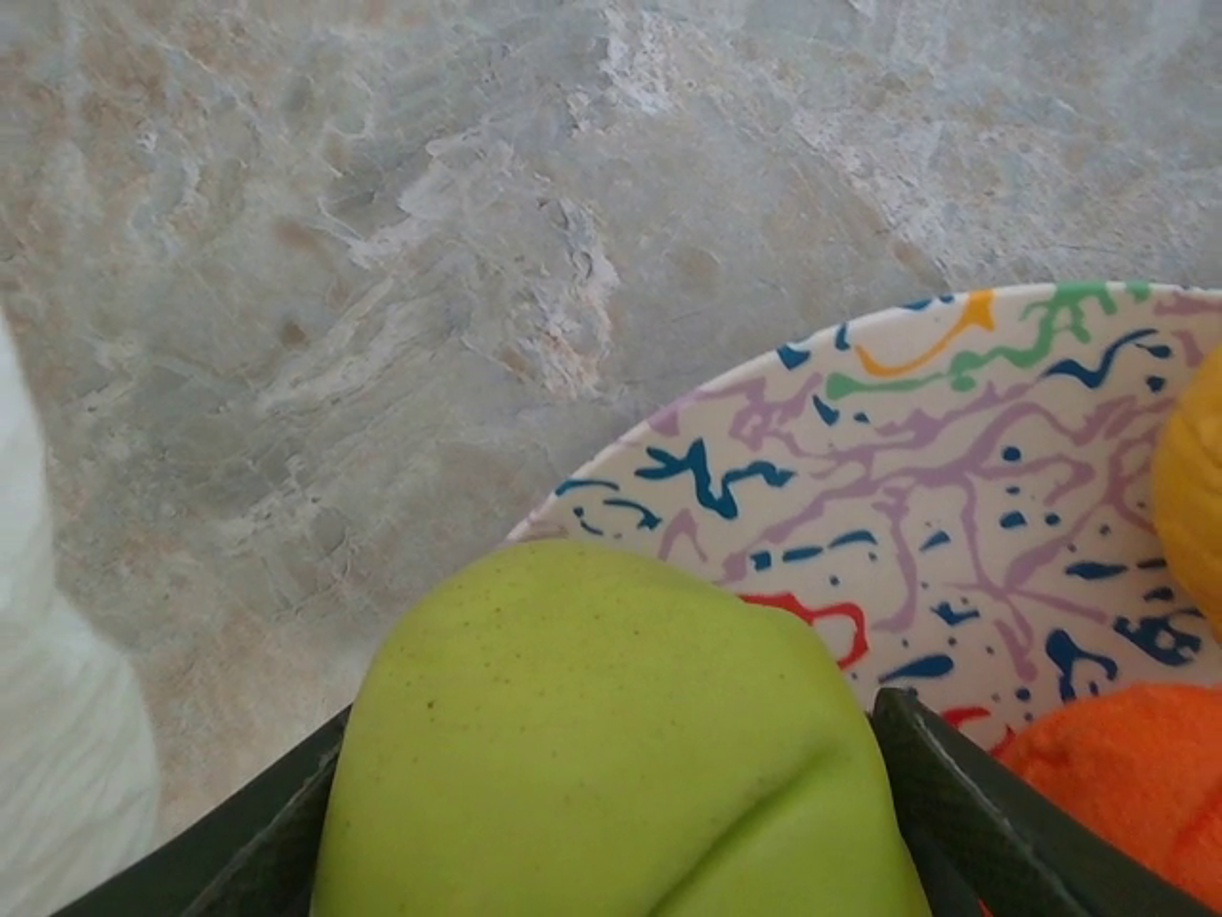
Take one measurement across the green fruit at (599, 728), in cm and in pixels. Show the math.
Real size: about 5.5 cm
Edge pixels: (348, 728), (869, 728)
Apparent size = 869 - 348 = 521 px
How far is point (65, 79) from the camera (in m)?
0.132
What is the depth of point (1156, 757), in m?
0.080
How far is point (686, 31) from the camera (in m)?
0.130
